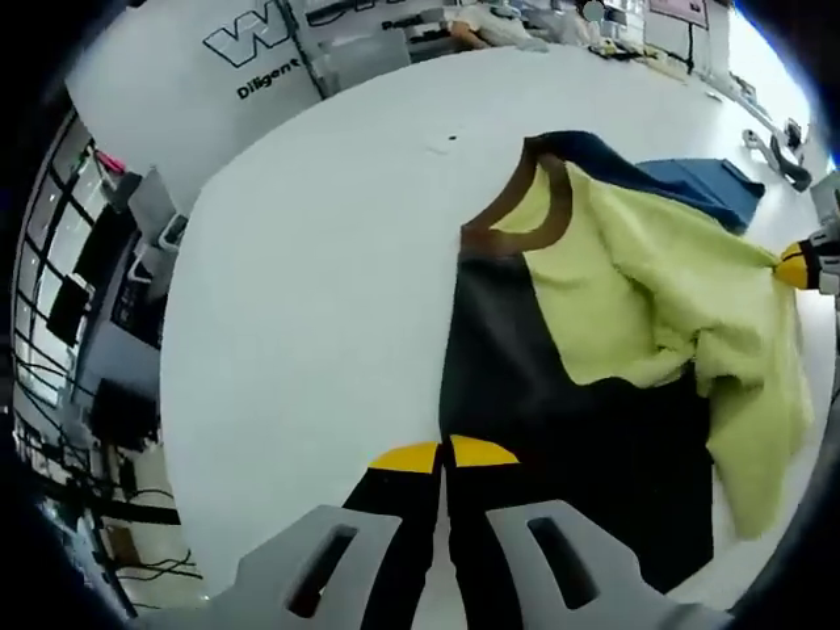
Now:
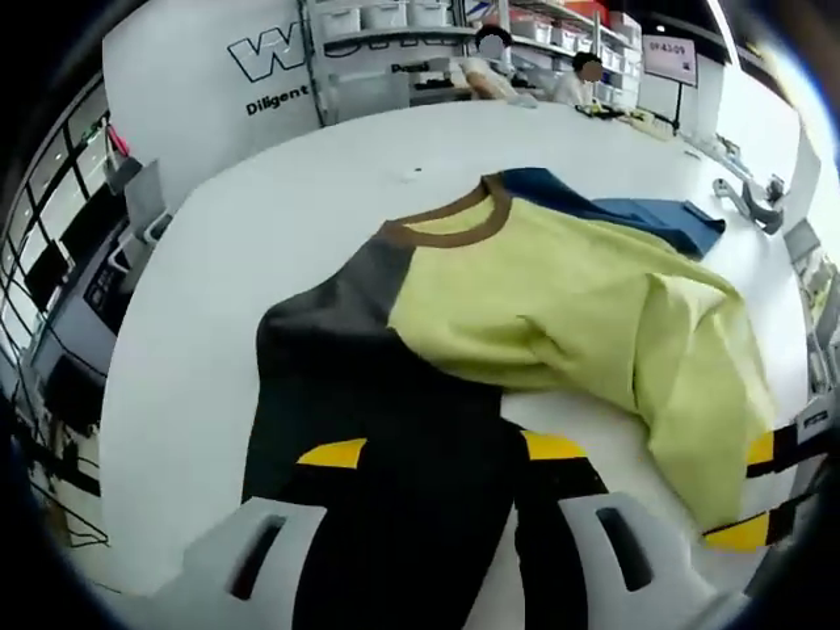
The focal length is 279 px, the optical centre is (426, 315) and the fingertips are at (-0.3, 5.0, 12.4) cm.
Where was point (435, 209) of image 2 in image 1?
[498, 196]
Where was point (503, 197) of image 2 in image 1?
[555, 166]
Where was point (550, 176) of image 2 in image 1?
[594, 140]
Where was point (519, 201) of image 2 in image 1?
[574, 172]
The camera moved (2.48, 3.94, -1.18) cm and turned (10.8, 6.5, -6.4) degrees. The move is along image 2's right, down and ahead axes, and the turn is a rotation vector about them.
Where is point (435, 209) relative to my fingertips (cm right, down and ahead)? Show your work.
Same point in image 1: (498, 196)
Lens distortion: too large to triangulate
Estimated depth ≈ 26.1 cm
Right of the camera ≈ 0.8 cm
Down from the camera ≈ -10.4 cm
From the fingertips = (right, down, depth) − fingertips = (0.8, -10.4, 26.1) − (-0.3, 5.0, 12.4) = (1.1, -15.4, 13.7) cm
Is that point where the fingertips would close? no
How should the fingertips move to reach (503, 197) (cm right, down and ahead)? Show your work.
Same point in image 1: (555, 166)
Lens distortion: too large to triangulate
Estimated depth ≈ 24.9 cm
Right of the camera ≈ 7.5 cm
Down from the camera ≈ -11.5 cm
From the fingertips = (right, down, depth) − fingertips = (7.5, -11.5, 24.9) − (-0.3, 5.0, 12.4) = (7.8, -16.5, 12.5) cm
Is that point where the fingertips would close? no
